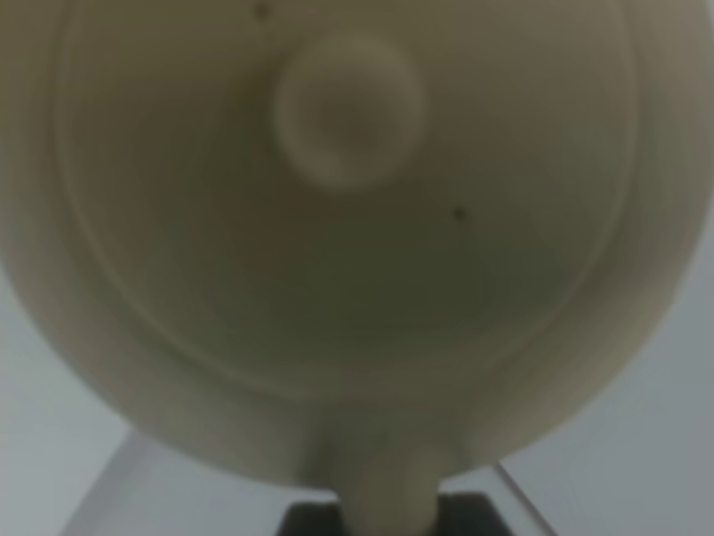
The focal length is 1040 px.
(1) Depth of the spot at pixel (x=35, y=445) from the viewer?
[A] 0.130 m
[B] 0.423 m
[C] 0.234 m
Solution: B
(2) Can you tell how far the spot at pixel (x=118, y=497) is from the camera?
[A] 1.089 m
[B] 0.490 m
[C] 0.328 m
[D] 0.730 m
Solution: B
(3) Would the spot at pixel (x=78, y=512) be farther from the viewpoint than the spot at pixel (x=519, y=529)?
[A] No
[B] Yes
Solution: B
